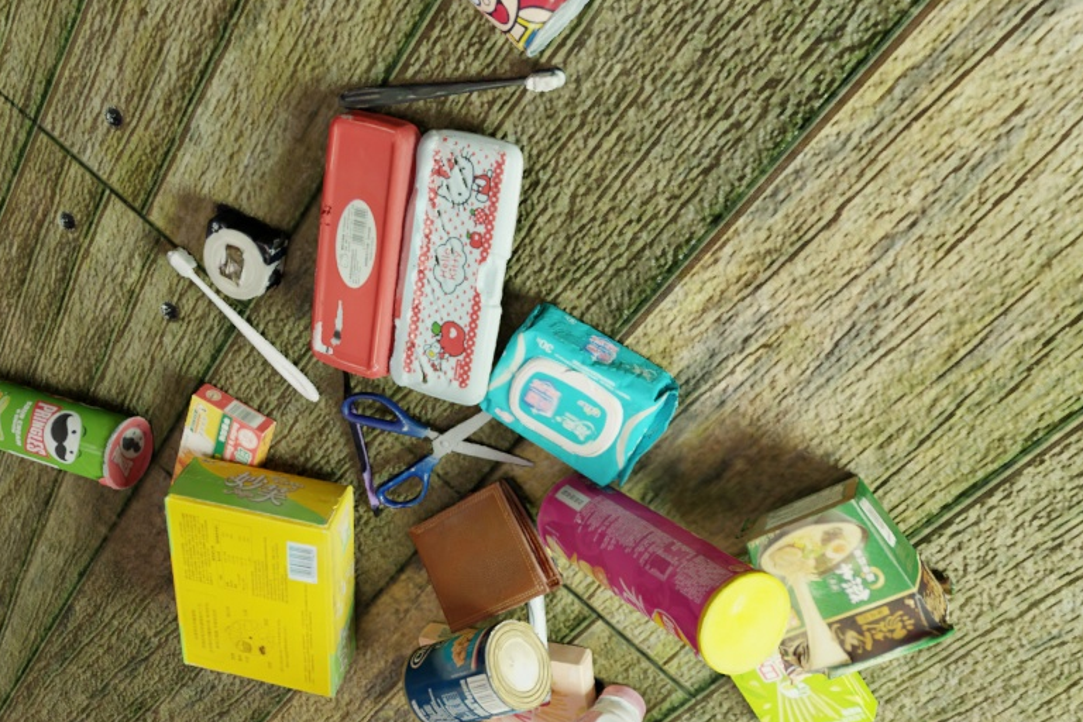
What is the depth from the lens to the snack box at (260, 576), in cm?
118.9
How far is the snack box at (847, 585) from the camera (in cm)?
89.2
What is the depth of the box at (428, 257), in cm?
96.7
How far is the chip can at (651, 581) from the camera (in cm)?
92.4
